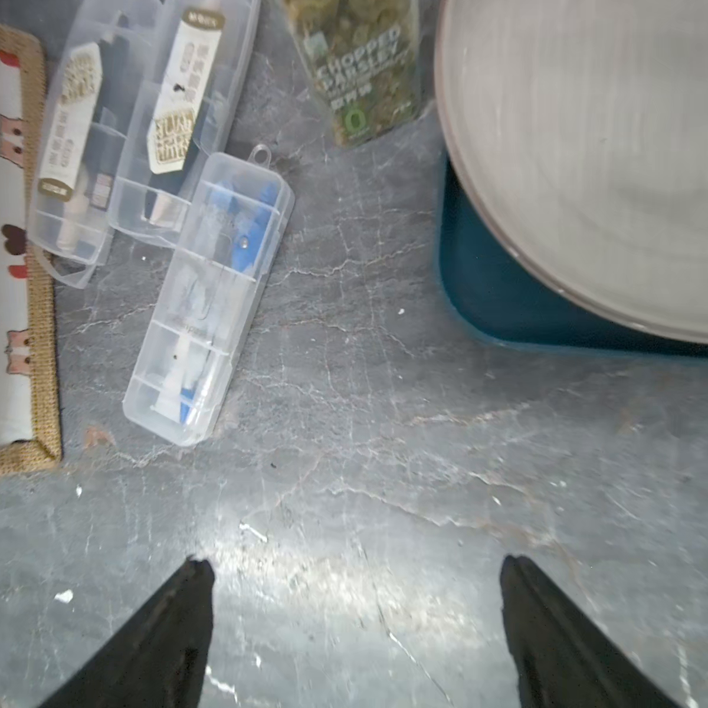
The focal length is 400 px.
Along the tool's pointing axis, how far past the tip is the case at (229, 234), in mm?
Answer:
122 mm
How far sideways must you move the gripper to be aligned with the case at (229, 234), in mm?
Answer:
Left: 60 mm
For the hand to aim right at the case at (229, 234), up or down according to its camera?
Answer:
Up
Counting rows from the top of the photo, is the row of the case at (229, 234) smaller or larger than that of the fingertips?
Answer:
Smaller
